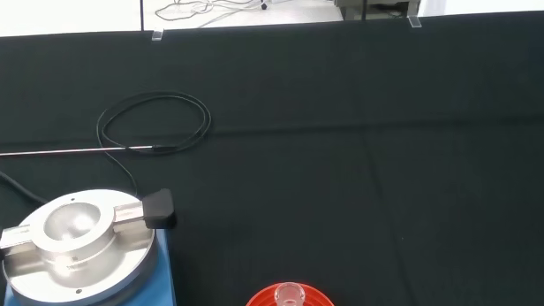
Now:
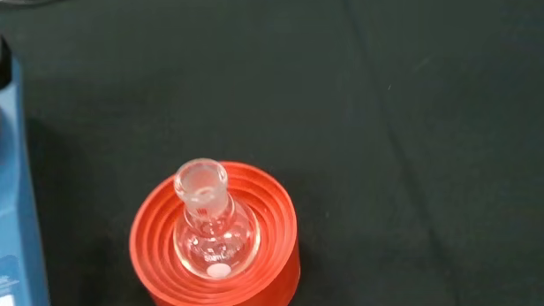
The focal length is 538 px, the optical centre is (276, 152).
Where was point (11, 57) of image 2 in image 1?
[174, 207]
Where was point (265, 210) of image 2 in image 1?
out of view
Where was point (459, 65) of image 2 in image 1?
[450, 227]
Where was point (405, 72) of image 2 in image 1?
[413, 228]
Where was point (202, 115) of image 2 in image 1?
[274, 246]
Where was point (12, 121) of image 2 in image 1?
[163, 247]
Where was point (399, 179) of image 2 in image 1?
[406, 304]
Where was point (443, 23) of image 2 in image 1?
[441, 195]
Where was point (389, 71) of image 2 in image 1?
[401, 226]
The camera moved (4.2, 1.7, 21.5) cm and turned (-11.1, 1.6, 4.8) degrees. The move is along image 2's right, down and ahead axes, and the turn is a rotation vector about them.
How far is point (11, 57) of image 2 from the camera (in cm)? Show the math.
Match in image 1: (174, 207)
Lens distortion: small
With the camera's turn undone = (174, 207) rotated by (11.1, -1.6, -4.8) degrees = (159, 112)
Disparity in x = 159 - 11 = 148 px
Pixels from centre = 159 - 276 = -117 px
Depth = (focal length · move right - pixels from centre · move ahead) / disparity = (538 · 4.2 - (-117) · 21.5) / 148 = (2259.6 - (-2515.5)) / 148 = 4775.1 / 148 = 32.3 cm
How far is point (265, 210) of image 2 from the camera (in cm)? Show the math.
Match in image 1: out of view, so can't triangulate
Depth by eye ≈ 31.7 cm
